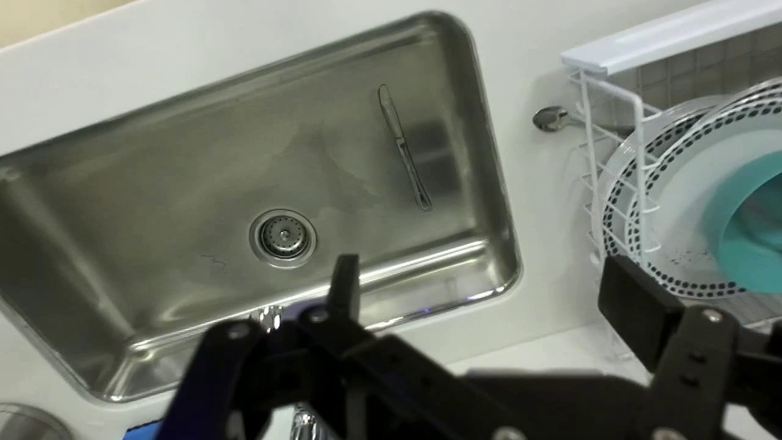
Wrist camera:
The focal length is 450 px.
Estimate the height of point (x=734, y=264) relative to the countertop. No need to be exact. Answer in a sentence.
Point (x=734, y=264) is 125 millimetres above the countertop.
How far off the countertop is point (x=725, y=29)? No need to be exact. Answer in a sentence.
Point (x=725, y=29) is 136 millimetres above the countertop.
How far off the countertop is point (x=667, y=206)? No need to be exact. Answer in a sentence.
Measured up from the countertop, point (x=667, y=206) is at 88 millimetres.
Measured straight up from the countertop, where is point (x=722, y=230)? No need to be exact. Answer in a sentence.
Point (x=722, y=230) is 124 millimetres above the countertop.
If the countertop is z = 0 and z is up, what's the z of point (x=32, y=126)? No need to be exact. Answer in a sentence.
Point (x=32, y=126) is 0 millimetres above the countertop.
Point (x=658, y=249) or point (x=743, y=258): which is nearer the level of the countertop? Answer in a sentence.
The one that's lower is point (x=658, y=249).
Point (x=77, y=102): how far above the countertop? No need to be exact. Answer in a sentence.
Relative to the countertop, the height of point (x=77, y=102) is 0 millimetres.
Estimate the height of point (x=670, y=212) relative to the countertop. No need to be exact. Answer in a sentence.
Point (x=670, y=212) is 87 millimetres above the countertop.
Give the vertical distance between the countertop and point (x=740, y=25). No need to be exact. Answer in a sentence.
Measured up from the countertop, point (x=740, y=25) is at 136 millimetres.
